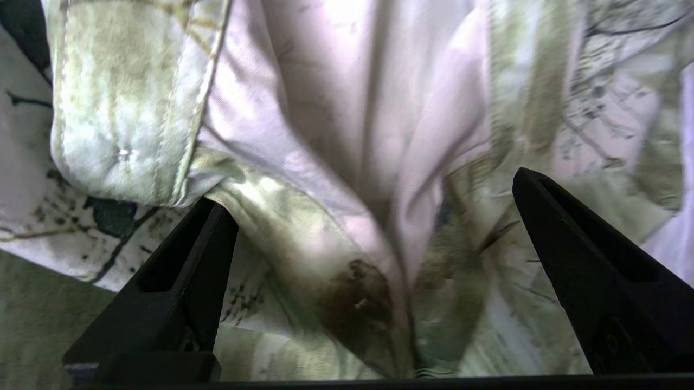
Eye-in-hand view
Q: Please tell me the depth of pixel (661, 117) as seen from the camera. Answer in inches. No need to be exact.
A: 8 in
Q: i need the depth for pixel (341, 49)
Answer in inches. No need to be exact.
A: 5 in
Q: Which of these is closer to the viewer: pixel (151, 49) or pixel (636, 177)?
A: pixel (151, 49)
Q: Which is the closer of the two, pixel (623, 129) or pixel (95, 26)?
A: pixel (95, 26)
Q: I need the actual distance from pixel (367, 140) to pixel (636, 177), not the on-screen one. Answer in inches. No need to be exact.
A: 6 in
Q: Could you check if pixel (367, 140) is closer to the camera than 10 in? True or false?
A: true
